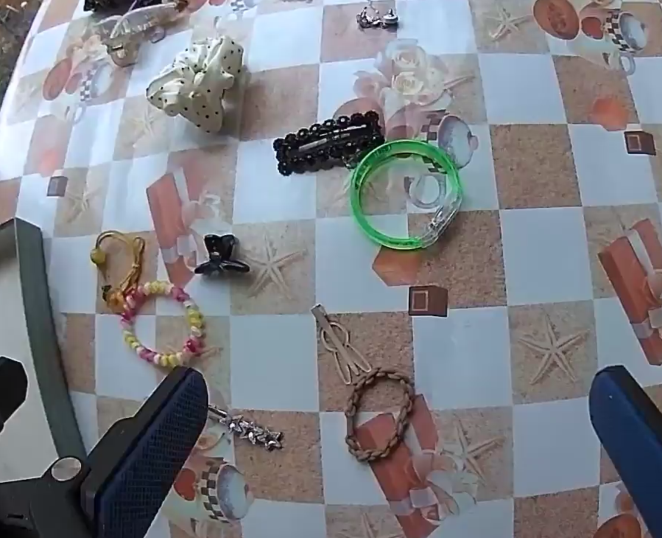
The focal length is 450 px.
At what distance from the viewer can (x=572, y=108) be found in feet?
0.972

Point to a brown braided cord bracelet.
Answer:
[381,416]

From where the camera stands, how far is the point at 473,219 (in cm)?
29.9

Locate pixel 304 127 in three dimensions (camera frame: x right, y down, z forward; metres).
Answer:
(-0.022, -0.107, 0.336)

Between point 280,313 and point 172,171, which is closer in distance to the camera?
point 280,313

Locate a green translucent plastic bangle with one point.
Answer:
(406, 194)

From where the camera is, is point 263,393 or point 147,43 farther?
point 147,43

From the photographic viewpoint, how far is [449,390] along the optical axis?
283mm

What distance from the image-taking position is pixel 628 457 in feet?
0.259

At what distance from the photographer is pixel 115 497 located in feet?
0.238

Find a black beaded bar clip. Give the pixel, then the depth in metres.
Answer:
[328, 143], 0.318 metres

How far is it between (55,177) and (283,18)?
0.264 meters

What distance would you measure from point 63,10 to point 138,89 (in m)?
0.228

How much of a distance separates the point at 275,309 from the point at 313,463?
111mm

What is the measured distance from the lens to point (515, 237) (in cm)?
29.1

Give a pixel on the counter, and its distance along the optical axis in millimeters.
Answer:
(593, 152), 288 millimeters

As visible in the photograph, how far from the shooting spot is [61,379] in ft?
1.092

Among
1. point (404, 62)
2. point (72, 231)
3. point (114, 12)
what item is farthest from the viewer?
point (114, 12)

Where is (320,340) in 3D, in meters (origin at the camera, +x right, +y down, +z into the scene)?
(-0.008, 0.048, 0.305)

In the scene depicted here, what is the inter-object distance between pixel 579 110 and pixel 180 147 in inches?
12.76

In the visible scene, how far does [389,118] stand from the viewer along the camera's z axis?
12.75 inches
